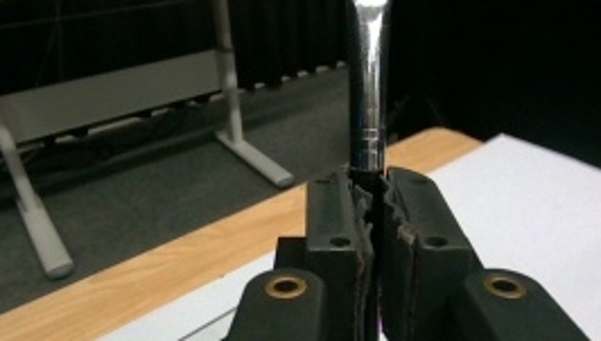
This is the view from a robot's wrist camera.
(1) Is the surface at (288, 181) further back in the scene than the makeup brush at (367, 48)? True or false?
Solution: true
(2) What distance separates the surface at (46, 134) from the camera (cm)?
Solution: approximately 155.2 cm
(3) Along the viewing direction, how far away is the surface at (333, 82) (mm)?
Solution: approximately 2594 mm
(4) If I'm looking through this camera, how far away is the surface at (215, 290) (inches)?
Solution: approximately 15.2 in
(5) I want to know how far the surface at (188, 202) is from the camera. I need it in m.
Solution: approximately 1.648 m
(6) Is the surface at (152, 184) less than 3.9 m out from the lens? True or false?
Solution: true
